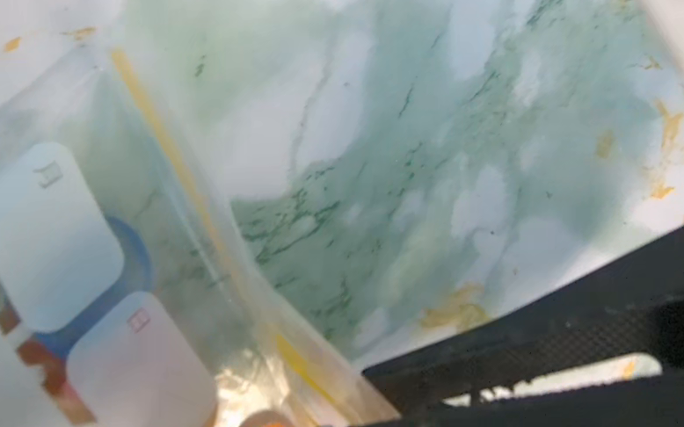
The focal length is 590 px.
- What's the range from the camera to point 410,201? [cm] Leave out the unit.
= 15
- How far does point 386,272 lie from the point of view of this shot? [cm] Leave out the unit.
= 15
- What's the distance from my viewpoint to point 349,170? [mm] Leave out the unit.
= 145
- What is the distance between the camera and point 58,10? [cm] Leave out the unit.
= 11
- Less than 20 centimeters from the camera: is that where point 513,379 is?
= yes
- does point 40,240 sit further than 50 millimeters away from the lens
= yes
